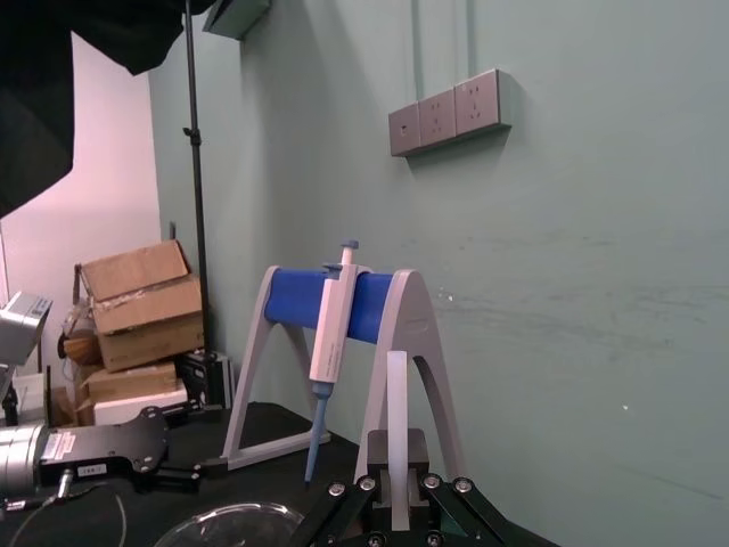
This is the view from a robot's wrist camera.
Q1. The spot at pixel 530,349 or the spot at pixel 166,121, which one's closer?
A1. The spot at pixel 530,349.

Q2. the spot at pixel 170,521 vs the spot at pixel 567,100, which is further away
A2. The spot at pixel 567,100 is farther.

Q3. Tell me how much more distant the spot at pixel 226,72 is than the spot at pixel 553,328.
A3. Around 89.4 cm deeper.

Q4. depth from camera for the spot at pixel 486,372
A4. Somewhere near 80.4 cm.

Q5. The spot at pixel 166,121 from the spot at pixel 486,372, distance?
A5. Around 206.6 cm.

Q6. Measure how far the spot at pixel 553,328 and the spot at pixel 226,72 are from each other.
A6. Straight line: 145.3 cm.

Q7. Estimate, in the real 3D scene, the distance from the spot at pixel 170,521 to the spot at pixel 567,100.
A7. That's roughly 75.8 cm.

